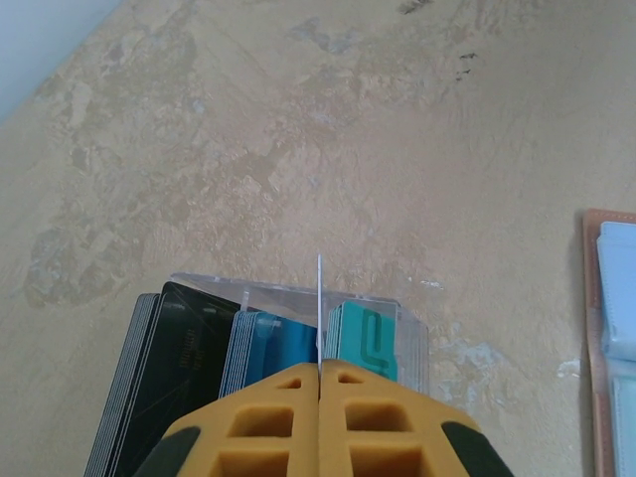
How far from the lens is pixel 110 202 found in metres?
0.27

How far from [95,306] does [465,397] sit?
218 mm

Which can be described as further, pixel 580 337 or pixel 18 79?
pixel 18 79

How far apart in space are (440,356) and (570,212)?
0.12 metres

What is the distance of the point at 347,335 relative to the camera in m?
0.17

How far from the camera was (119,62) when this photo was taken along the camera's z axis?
337 millimetres

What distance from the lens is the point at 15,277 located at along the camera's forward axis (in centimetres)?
25.3

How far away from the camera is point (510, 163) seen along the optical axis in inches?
9.62

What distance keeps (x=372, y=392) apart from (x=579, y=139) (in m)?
0.25

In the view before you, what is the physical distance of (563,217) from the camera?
22.5 cm

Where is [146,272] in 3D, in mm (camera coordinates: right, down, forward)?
(-105, 23, 243)

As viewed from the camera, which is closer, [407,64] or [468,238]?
[468,238]

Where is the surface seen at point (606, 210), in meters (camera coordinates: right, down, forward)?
(0.170, -0.015, 0.223)

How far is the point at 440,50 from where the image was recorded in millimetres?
295

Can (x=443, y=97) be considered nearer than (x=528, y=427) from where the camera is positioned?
No

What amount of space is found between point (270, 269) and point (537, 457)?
16.3cm

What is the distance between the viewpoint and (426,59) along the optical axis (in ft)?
0.96

